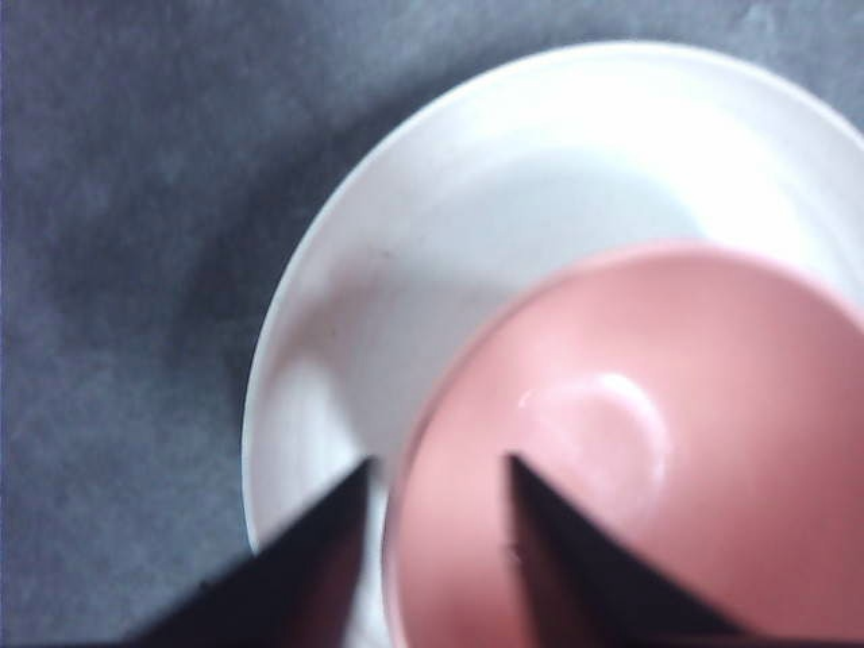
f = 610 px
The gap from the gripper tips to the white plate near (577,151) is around 4 in.
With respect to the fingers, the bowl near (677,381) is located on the right.
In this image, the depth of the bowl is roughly 7 in.
